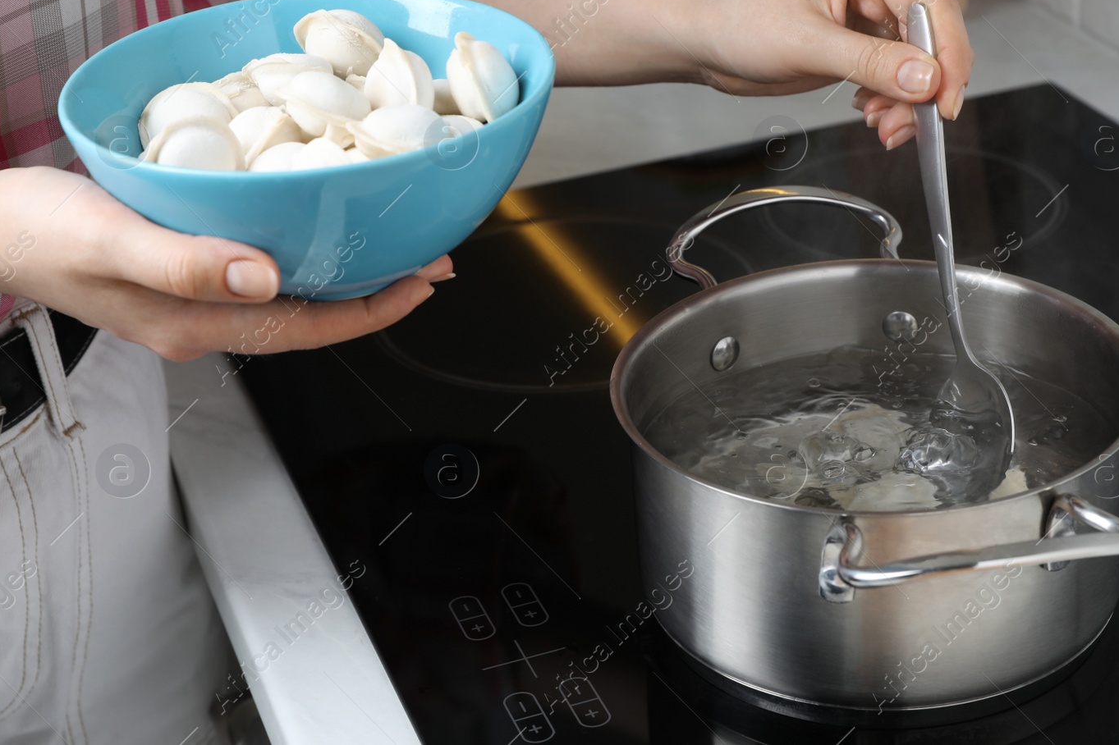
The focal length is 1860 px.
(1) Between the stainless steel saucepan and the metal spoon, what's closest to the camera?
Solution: The nearer one is the stainless steel saucepan.
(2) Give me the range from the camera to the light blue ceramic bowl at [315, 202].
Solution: Its depth is about 63.9 centimeters.
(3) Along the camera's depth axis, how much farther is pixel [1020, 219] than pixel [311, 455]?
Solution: Around 17.9 centimeters deeper.
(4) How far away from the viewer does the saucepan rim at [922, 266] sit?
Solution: It's roughly 77.8 centimeters from the lens.
